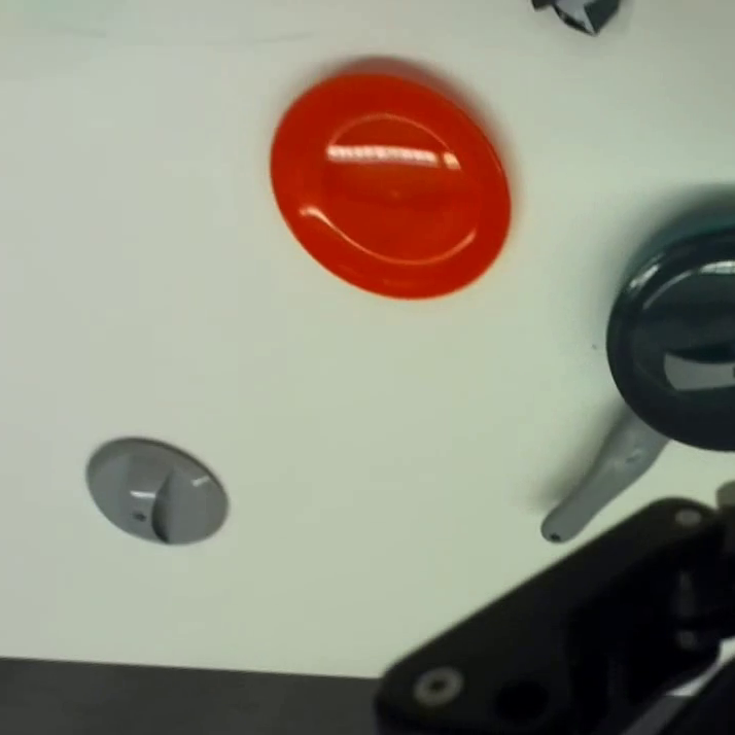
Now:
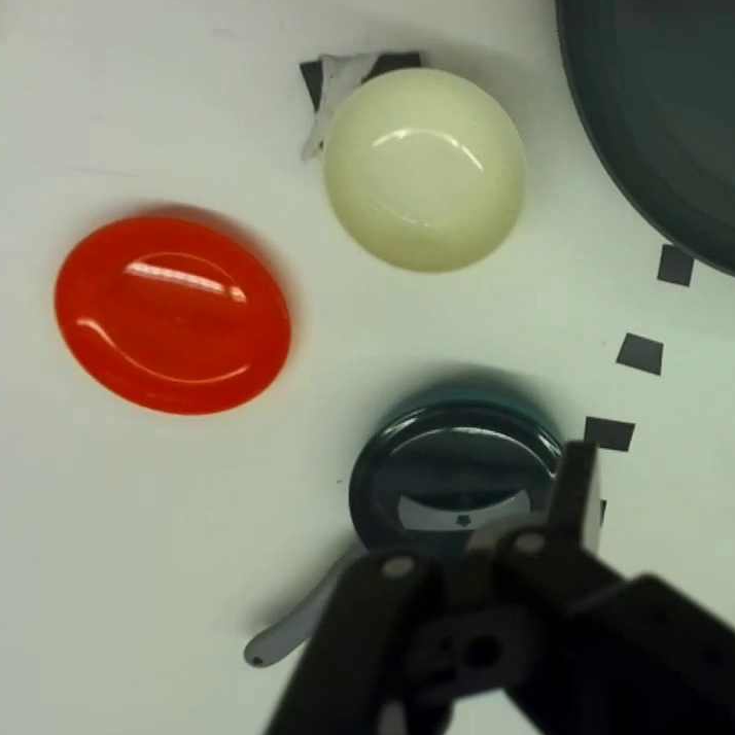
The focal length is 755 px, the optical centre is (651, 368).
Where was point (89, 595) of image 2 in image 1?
[393, 485]
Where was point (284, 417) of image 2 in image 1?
[524, 284]
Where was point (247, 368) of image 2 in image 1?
[473, 236]
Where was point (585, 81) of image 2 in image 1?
out of view
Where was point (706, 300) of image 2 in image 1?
out of view
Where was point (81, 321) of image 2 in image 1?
[304, 210]
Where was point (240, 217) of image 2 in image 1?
[425, 57]
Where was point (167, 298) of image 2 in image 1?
[377, 171]
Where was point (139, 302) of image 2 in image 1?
[352, 182]
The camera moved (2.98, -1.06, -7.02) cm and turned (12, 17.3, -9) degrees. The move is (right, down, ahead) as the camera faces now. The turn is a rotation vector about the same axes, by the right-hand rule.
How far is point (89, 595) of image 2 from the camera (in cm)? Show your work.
In image 1: (393, 485)
Lens distortion: small
Without the rotation = (393, 485) rotated by (-12, -17.3, 9) degrees = (39, 619)
Parallax in x = 39 - 89 = -50 px
Pixels from centre = 39 - 651 = -612 px
Depth = (focal length × move right - pixels from centre × move ahead) / parallax = (755 × 2.98 - (-612) × (-7.02)) / (-50) = (2249.9 - 4296.24) / (-50) = -2046.34 / (-50) = 40.9 cm
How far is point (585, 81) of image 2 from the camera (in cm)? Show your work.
In image 1: out of view, so can't triangulate
Depth by eye ≈ 32.4 cm
